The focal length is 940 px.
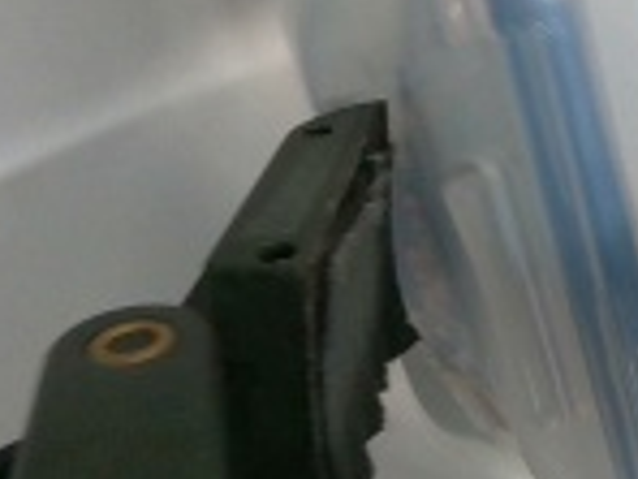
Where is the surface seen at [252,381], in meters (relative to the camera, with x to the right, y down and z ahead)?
(-0.005, 0.011, 0.078)

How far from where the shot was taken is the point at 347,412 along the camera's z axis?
0.084 metres

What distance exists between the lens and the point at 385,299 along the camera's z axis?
0.312 ft

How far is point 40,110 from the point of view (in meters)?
0.125

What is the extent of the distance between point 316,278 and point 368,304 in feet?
0.047

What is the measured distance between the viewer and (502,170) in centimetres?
8.9

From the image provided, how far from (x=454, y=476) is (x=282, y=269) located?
7.5cm

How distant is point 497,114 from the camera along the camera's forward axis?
86 mm

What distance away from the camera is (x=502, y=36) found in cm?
8.0

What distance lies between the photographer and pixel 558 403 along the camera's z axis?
96 millimetres

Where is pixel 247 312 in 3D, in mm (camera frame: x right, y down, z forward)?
(-5, 6, 76)

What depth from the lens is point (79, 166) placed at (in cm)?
12.5

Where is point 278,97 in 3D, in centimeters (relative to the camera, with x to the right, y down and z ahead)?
(-0.5, -2.1, 13.9)

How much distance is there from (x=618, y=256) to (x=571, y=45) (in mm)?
21

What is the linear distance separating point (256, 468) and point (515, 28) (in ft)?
0.141

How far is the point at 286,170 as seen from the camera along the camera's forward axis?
0.092 metres
